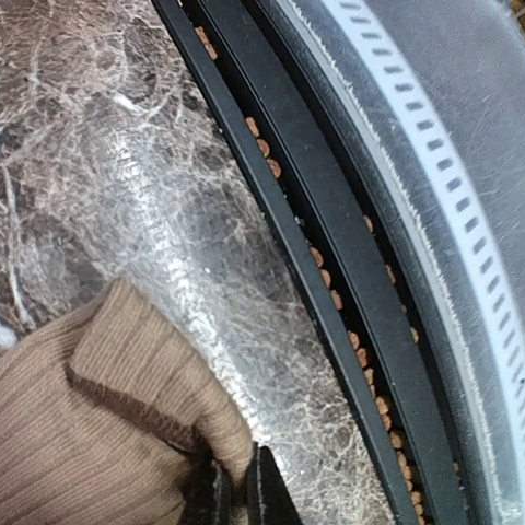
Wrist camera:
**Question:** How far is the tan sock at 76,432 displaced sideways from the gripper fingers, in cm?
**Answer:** My estimate is 3.9 cm to the left.

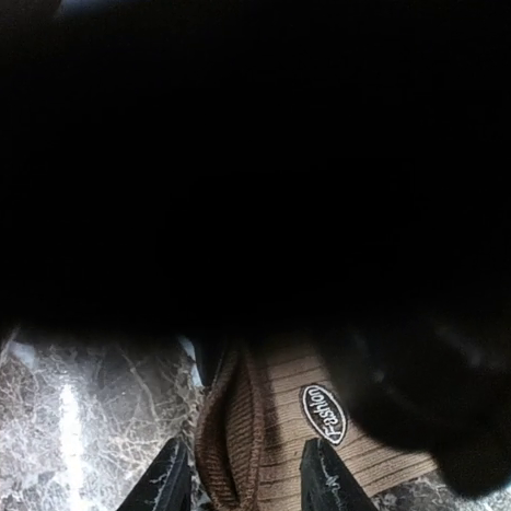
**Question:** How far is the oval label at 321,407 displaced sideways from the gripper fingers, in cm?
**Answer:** My estimate is 2.7 cm to the right.

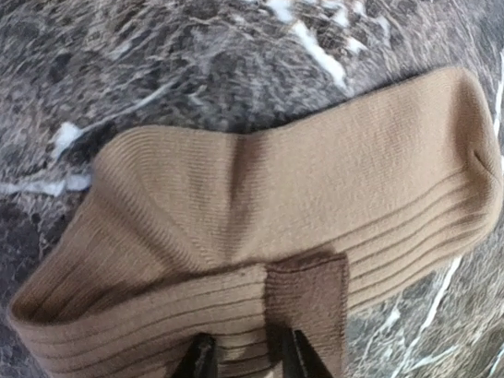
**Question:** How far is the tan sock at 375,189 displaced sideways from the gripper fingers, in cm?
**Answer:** My estimate is 4.1 cm to the right.

